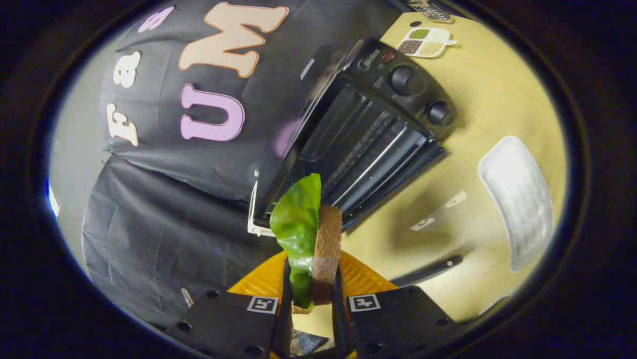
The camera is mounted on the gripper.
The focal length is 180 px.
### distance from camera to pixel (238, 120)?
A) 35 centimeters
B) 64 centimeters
B

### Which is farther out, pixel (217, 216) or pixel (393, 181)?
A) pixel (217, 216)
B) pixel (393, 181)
A

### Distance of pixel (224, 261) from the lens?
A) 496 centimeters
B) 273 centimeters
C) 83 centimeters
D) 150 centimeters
C

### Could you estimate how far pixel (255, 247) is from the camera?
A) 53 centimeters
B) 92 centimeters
B

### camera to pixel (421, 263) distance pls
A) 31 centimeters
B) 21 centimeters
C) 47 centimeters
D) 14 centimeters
B

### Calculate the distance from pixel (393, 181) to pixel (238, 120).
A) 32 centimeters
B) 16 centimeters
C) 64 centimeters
C

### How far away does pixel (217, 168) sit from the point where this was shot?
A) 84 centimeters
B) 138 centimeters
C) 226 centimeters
A

